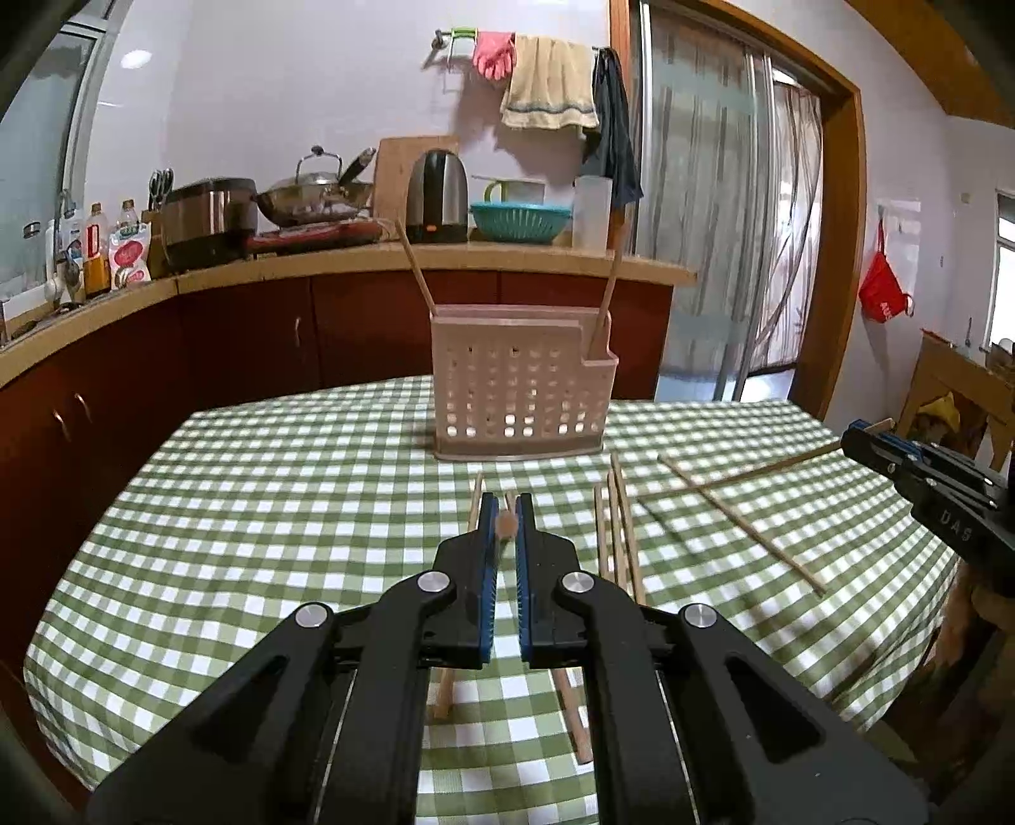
Query: In a horizontally flipped print of this photo, which half, left or right, should you tell a friend to check for the wooden chopstick seen at column 720, row 505?
Result: left
Query: If a photographer sorted just the kettle seen at column 438, row 187 and the wooden chopstick seen at column 720, row 505 into near and far layers, would the wooden chopstick seen at column 720, row 505 go in the foreground or the background?
Result: the foreground
Query: If someone named the wrong side of the wooden chopstick seen at column 720, row 505 for the kettle seen at column 438, row 187 from the camera's view, which side would a correction say: right or left?
Result: left
Query: Sliding the camera sideways to get the green checked cloth seen at column 266, row 508 out of the shot quickest, which way should it move, left or right?
Result: right
